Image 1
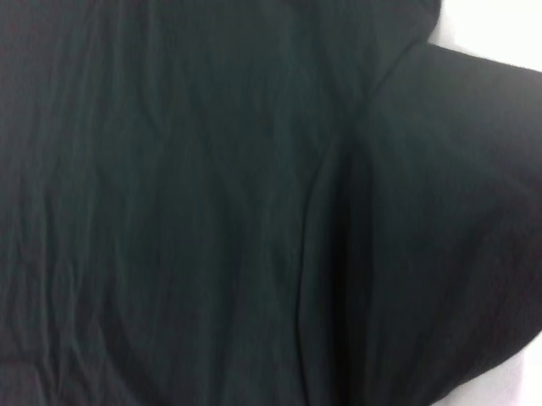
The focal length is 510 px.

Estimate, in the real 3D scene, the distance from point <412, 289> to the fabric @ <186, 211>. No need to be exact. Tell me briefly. Close to 0.13 m.
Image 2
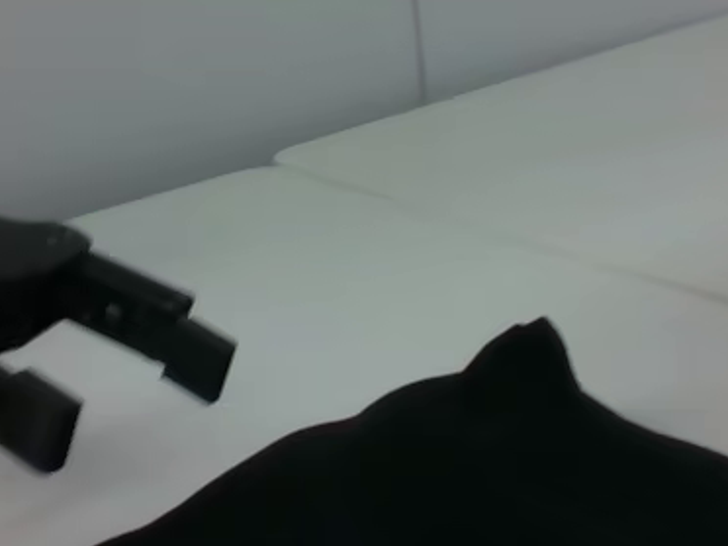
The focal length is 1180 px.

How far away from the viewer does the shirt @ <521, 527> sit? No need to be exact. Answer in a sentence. I'd estimate 0.41 m.
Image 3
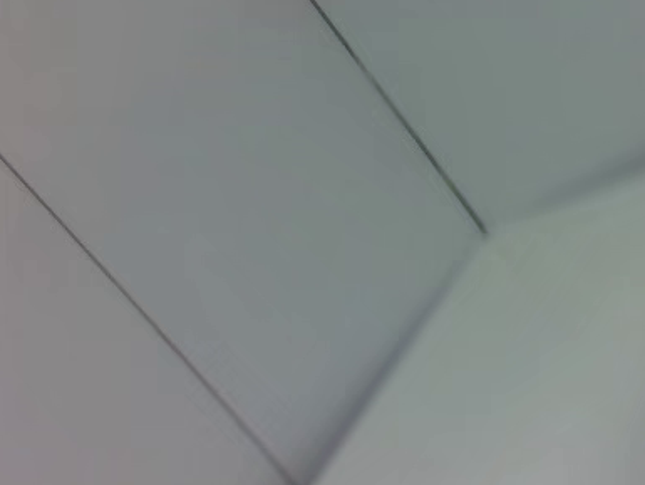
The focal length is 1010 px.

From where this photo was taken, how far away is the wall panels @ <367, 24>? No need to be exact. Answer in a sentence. I'd say 1.15 m.
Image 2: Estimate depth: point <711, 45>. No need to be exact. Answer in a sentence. It's roughly 1.06 m from the lens.
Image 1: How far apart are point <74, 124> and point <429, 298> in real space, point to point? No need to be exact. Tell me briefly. About 0.27 m.
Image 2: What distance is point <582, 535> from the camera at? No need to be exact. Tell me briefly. Looks like 0.40 m.
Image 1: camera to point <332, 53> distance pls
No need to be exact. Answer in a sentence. I'd estimate 0.25 m.
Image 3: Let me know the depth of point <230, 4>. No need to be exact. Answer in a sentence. That's 1.11 m.
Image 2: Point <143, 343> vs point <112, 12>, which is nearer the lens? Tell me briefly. Should be point <143, 343>.
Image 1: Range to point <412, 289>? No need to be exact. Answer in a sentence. Its depth is about 0.21 m.
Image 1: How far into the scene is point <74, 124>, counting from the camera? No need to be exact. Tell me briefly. Estimated at 0.36 m.
